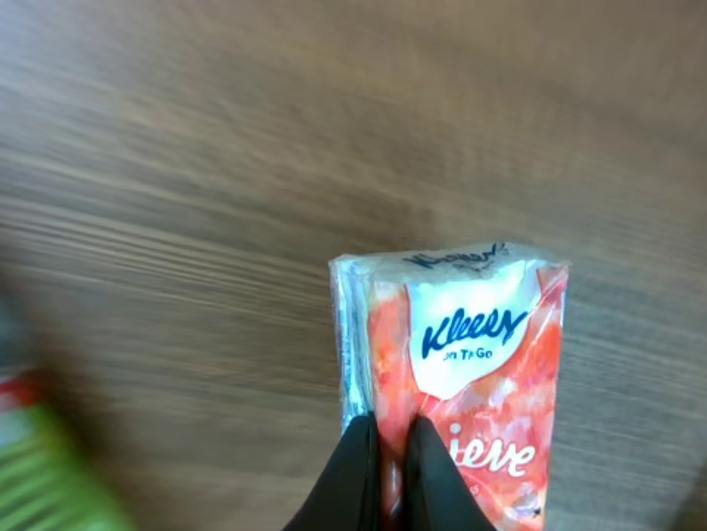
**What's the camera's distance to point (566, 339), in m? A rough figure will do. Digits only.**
0.16

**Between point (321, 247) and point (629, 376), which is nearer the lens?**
point (321, 247)

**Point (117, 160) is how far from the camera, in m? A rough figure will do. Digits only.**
0.13

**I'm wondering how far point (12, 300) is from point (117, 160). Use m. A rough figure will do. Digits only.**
0.04

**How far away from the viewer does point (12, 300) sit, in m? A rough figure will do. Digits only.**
0.13

